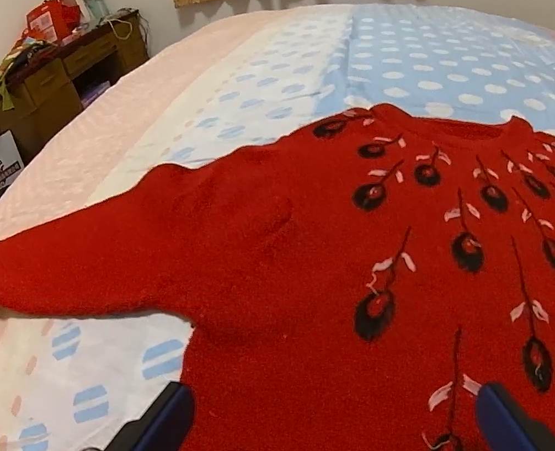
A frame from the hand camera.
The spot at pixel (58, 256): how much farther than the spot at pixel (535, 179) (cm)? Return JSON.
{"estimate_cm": 4.3}
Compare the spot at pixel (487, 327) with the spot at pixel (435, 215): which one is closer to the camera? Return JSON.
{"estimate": "spot at pixel (487, 327)"}
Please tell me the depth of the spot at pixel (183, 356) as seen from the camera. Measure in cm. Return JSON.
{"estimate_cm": 16.6}
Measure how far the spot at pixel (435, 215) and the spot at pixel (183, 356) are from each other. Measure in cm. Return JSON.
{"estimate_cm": 17.4}
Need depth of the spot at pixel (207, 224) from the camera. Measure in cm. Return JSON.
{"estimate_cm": 23.6}
